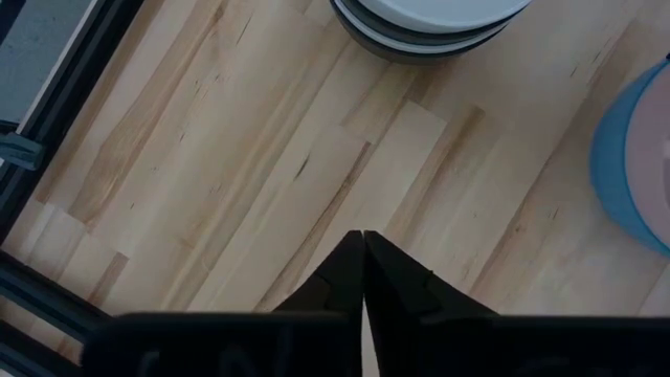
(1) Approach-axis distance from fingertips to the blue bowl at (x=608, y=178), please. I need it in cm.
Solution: 14.6
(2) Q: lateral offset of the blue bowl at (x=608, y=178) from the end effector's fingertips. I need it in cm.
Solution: right: 19.4
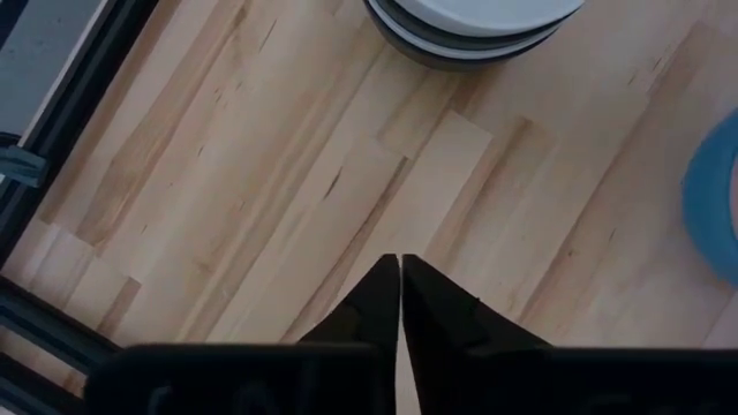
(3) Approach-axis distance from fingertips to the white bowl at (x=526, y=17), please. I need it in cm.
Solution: 12.1
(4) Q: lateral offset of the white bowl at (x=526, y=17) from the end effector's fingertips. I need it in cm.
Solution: right: 7.1
